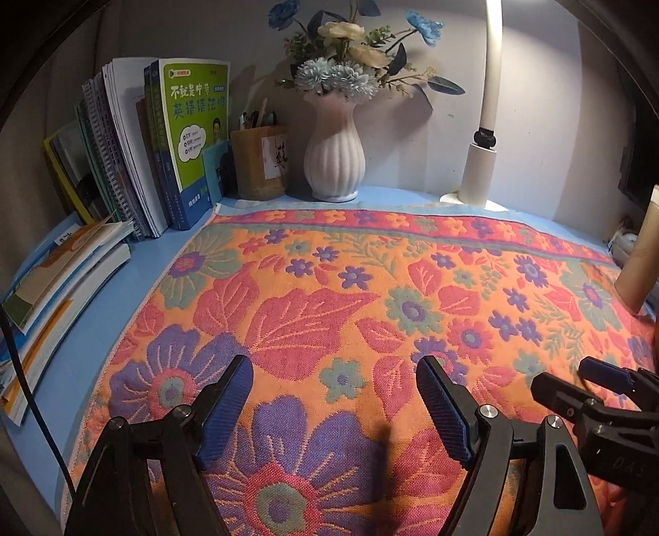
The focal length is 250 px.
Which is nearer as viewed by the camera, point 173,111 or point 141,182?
point 173,111

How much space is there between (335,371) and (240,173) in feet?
1.156

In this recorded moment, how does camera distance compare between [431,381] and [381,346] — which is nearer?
[431,381]

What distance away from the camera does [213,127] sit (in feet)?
1.058

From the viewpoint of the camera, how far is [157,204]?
296 mm

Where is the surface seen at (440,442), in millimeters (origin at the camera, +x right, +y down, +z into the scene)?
(61, 85, 115)

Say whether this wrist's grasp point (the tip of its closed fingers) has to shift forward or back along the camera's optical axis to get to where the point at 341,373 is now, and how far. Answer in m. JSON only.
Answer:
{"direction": "forward", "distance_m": 0.020}

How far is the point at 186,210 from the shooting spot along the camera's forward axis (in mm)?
308

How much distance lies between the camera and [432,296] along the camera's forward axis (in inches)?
8.02

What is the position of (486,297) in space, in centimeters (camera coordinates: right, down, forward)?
(14.3, 0.5, 20.2)

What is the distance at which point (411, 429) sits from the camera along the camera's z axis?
12.2 cm

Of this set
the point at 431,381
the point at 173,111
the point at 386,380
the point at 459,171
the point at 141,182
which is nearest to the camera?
the point at 431,381

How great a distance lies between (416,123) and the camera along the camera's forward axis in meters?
0.341

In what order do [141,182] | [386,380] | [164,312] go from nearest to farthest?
[386,380]
[164,312]
[141,182]

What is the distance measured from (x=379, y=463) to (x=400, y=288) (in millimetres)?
141

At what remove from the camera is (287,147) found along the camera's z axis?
36.8cm

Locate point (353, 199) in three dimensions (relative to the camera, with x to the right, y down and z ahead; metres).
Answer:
(0.036, -0.146, 0.384)

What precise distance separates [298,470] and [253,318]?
4.39 inches

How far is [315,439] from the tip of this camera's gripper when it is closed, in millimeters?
46

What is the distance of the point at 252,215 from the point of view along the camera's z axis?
30.4 cm

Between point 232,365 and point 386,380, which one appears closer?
point 232,365

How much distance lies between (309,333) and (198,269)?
0.141 meters

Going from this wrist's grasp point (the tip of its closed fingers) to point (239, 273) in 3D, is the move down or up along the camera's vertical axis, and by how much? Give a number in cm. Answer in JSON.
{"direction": "up", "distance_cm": 5.1}

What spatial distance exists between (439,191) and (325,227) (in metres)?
0.275

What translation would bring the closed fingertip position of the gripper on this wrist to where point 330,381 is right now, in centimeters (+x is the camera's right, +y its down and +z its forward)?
(0.0, 1.9, 1.6)

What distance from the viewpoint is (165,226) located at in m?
0.326

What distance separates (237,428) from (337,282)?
13.9cm
